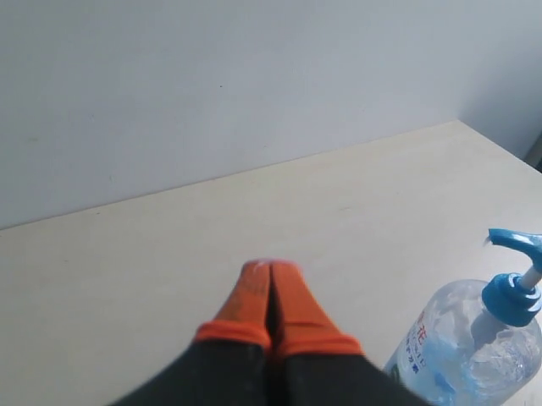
<question>does the surface at (63, 270) sit further than 30 cm away from the lens</question>
<answer>Yes.</answer>
<question>Find which of the surface at (350, 28) and the surface at (466, 336) lies farther from the camera.</question>
<answer>The surface at (350, 28).</answer>
<question>Give the depth of the surface at (378, 353) relative to the camera. I need it in cm.</question>
<answer>About 49.4 cm.</answer>
